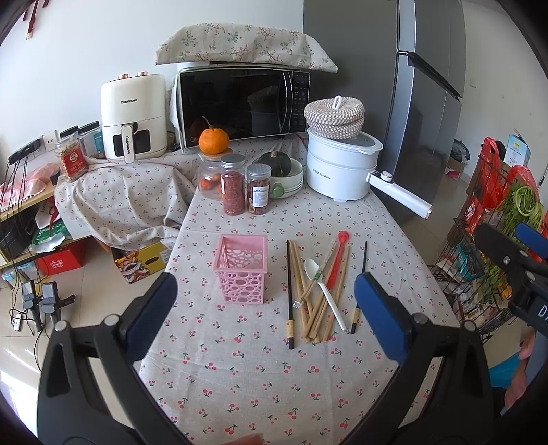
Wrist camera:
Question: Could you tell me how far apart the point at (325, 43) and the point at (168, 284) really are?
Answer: 1.026 m

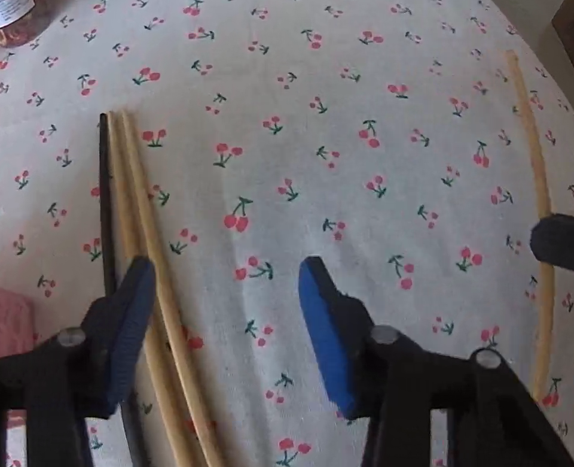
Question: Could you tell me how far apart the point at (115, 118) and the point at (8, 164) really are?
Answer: 0.076 m

